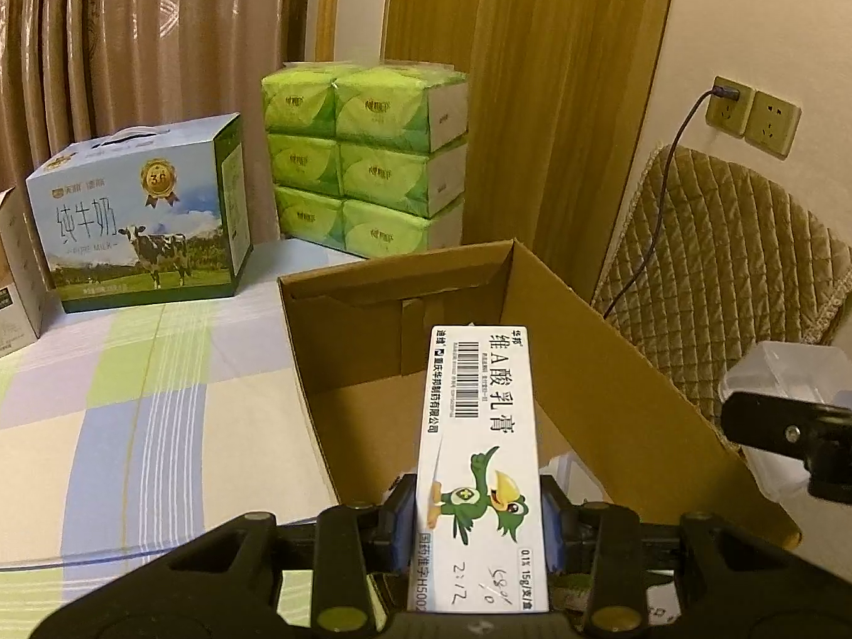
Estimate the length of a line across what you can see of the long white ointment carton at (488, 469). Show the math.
True size: about 3.8 cm
Edges: (416, 469), (538, 469)
Size in the image = 538 - 416 = 122 px
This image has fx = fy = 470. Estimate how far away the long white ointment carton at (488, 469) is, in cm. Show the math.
Depth = focal length * true size / size in the image = 470 * 3.8 / 122 = 14.6 cm
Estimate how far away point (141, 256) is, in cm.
43.8
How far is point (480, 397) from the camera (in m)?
0.162
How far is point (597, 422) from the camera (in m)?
0.371
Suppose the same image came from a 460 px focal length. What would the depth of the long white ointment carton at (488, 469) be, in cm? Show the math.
Depth = focal length * true size / size in the image = 460 * 3.8 / 122 = 14.3 cm
